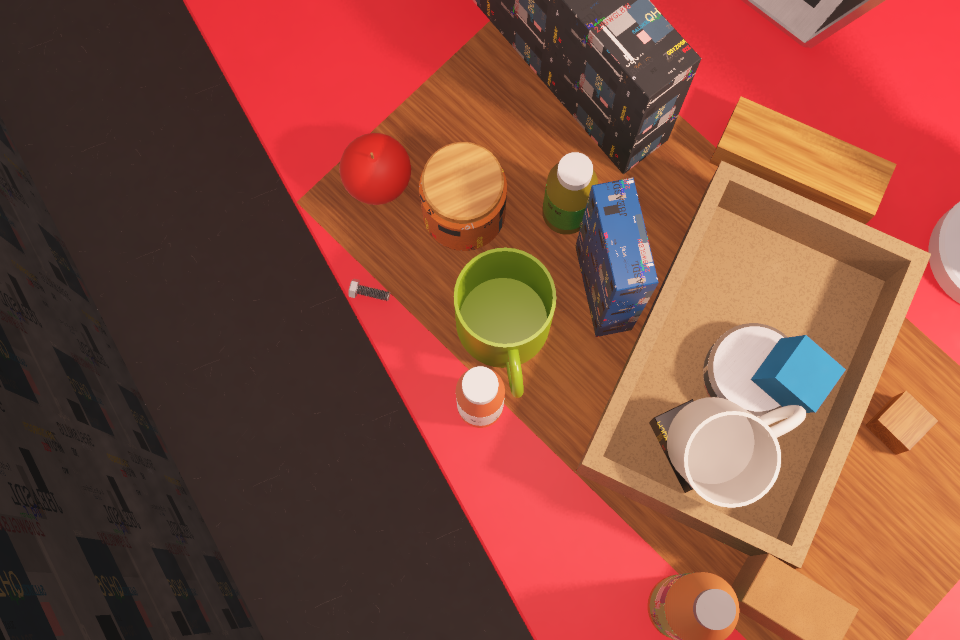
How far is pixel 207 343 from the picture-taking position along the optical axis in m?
1.813

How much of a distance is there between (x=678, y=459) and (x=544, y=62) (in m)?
0.396

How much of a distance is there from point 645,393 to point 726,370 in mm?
78

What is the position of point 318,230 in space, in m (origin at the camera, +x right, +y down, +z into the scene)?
(-0.153, -0.085, 1.164)

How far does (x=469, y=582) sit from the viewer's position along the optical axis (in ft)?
5.701

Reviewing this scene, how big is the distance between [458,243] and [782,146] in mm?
312

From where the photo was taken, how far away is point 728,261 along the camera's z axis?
115.3cm

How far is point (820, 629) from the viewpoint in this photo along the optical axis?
1.003m

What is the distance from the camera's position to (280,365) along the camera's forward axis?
1806 millimetres

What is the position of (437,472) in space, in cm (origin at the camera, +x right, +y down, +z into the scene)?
(-6.1, 21.9, 177.2)

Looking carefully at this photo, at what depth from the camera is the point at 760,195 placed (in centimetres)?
109.6

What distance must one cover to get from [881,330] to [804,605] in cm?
24.7

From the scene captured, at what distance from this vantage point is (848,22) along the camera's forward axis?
3.660ft

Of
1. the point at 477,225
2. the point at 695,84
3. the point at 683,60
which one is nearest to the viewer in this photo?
the point at 683,60

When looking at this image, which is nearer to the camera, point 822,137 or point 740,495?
point 740,495

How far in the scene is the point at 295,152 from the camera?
1181 mm

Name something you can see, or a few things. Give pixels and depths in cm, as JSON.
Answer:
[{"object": "jar", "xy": [463, 196], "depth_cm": 107.1}, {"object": "bottle", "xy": [568, 193], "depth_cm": 106.7}]
